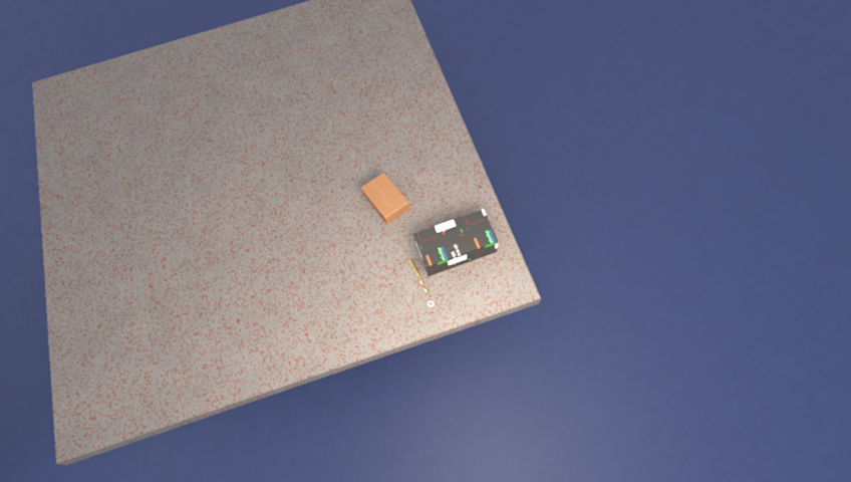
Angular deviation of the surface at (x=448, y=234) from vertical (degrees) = 90°
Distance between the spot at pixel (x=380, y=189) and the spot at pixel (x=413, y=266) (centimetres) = 16 cm
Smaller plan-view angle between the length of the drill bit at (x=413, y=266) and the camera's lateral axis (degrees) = 63°
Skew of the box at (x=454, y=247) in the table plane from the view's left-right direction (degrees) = 20°
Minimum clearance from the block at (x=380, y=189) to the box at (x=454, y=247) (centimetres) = 6 cm
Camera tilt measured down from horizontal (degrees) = 65°
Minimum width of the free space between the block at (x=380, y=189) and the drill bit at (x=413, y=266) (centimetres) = 8 cm
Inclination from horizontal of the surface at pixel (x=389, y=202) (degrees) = 0°
